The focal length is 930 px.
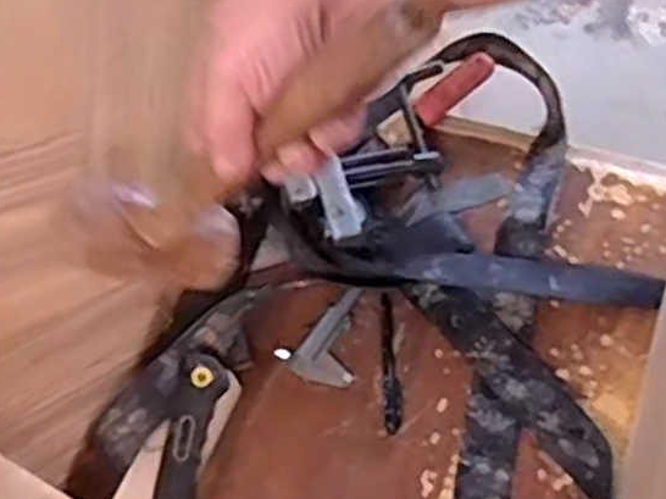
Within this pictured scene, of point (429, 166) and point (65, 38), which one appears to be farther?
point (429, 166)

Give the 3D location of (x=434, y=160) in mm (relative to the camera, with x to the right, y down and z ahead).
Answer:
(98, -86, 892)

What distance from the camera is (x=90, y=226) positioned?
57.2cm

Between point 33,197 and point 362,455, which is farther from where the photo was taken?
point 362,455

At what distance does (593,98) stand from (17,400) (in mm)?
1564

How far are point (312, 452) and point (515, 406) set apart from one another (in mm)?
177

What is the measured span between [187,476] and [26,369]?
0.147 metres

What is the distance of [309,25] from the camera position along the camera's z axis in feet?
1.363

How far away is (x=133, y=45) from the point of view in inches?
28.48

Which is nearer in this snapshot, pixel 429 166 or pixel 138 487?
pixel 138 487

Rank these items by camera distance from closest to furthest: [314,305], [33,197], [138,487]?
[33,197] → [138,487] → [314,305]

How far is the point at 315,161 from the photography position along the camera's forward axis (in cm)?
45.5

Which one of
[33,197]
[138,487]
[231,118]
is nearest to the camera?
[231,118]

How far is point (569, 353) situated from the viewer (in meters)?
0.802

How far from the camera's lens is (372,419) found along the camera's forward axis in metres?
0.791

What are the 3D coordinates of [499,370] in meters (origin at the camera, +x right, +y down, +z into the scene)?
(0.145, 0.105, 0.796)

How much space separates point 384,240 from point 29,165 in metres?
0.349

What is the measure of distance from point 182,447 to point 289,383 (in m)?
0.115

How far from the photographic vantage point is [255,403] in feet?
2.665

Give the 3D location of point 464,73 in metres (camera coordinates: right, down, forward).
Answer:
(0.132, -0.177, 0.932)

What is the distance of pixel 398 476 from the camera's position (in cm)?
76.3

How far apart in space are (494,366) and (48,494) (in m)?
0.371

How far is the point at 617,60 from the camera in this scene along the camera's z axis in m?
1.902
